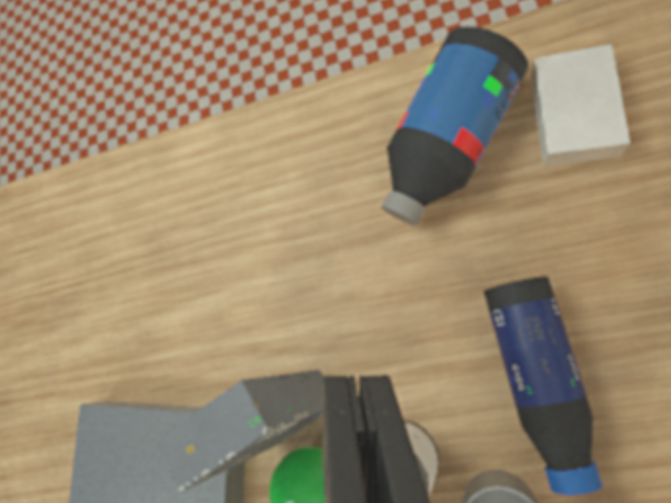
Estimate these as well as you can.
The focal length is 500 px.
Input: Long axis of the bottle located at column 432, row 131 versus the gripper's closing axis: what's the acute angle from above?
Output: Around 60 degrees.
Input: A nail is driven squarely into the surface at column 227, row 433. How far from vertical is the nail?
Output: Around 0 degrees.
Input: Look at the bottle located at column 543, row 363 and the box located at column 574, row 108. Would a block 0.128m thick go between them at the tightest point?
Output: No.
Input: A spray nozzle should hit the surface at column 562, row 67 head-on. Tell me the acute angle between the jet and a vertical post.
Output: Around 0 degrees.
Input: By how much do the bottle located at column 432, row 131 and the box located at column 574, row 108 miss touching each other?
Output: Around 0.006m.
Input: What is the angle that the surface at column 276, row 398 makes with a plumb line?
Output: Around 0 degrees.
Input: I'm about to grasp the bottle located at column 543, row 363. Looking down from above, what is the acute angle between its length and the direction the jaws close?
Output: Around 79 degrees.
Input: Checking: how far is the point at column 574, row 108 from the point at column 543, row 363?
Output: Around 0.179m.
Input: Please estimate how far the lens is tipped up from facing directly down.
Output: Around 18 degrees.
